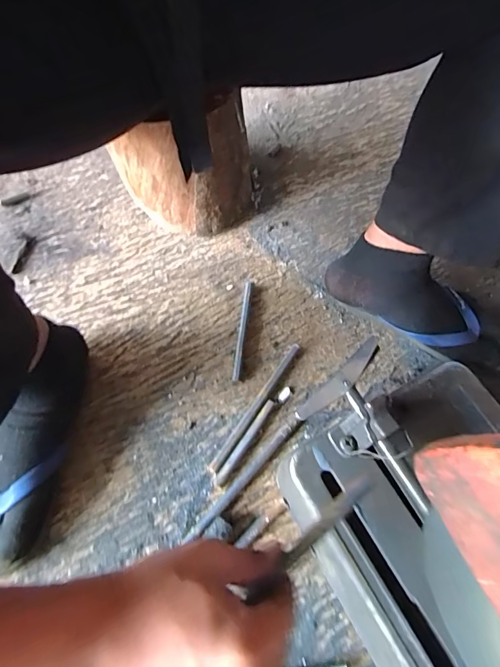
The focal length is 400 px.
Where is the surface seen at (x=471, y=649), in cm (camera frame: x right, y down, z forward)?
(16.5, 23.5, 29.9)

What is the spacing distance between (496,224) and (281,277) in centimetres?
28.6

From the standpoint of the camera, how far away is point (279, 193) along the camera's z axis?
2.219ft

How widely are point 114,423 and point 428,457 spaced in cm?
37.8

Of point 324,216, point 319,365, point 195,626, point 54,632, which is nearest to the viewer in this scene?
point 54,632

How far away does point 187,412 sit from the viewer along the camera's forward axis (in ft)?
1.634

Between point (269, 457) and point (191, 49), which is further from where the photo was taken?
point (269, 457)

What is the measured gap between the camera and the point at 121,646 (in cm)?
18.6

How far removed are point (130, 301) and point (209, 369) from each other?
15.2cm

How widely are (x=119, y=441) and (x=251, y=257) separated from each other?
321mm

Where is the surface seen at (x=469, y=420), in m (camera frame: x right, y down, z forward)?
(0.247, 0.098, 0.453)

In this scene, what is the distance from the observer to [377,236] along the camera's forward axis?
478 millimetres

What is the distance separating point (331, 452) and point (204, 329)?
23.8 centimetres

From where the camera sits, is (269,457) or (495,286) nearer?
(269,457)

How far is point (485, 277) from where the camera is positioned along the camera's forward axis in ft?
2.046

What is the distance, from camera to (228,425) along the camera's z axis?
0.495m

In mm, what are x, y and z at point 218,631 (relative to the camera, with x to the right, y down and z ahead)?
(-15, 144, 194)

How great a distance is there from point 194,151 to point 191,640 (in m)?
0.408

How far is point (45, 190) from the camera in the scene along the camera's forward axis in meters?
0.648

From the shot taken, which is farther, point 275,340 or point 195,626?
point 275,340

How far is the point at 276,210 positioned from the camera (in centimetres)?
65.9

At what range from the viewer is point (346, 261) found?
20.48 inches

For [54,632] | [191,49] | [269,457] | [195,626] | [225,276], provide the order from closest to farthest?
[54,632]
[195,626]
[191,49]
[269,457]
[225,276]
